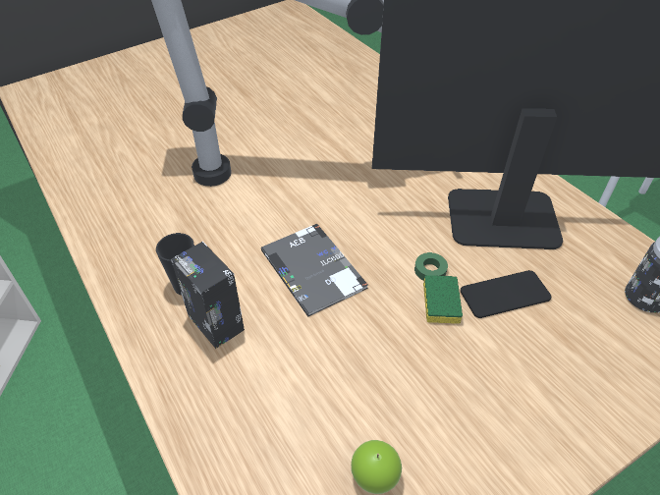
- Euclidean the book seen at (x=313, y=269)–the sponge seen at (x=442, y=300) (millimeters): 254
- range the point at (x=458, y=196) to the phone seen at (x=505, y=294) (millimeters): 275
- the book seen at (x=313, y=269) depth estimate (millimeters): 1134
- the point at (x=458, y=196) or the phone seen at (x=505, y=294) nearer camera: phone seen at (x=505, y=294)
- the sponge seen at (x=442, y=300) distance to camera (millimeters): 1065
